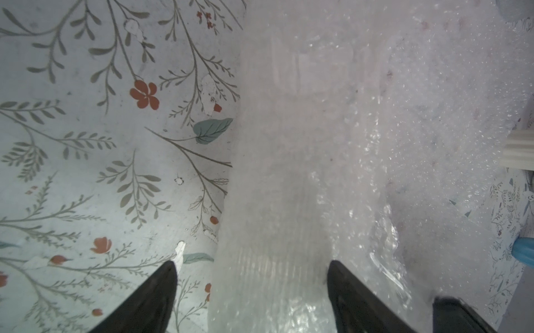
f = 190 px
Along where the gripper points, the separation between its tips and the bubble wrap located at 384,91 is 149mm.
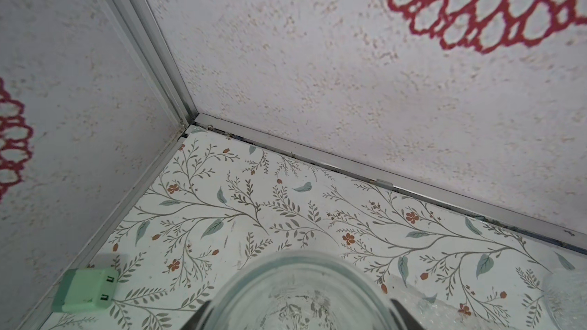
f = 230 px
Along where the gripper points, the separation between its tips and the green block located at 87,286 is 111mm.
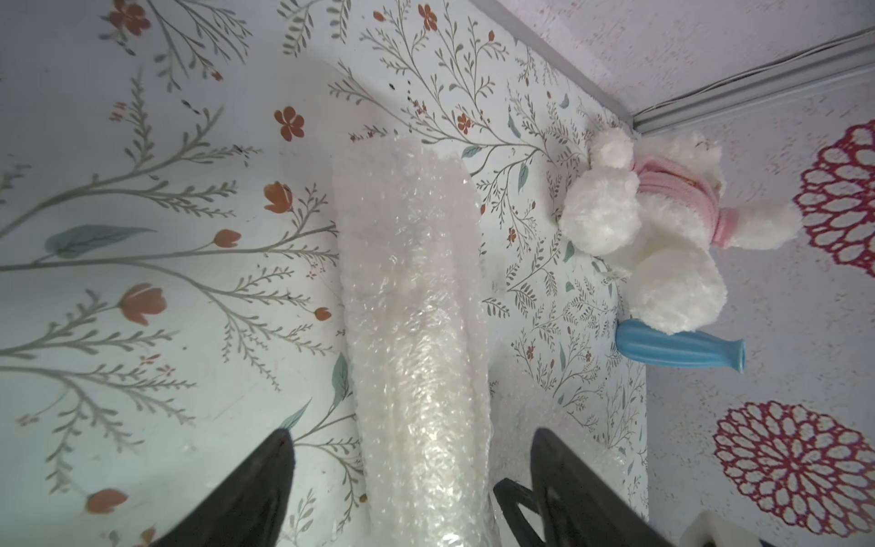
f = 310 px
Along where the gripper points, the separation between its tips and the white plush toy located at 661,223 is 272mm.
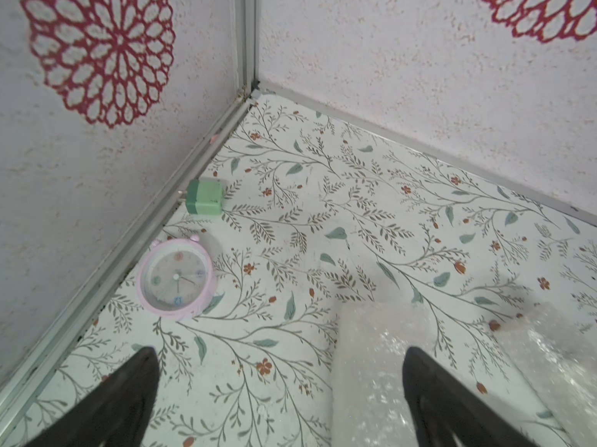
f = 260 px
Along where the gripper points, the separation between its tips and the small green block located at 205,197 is 255mm.
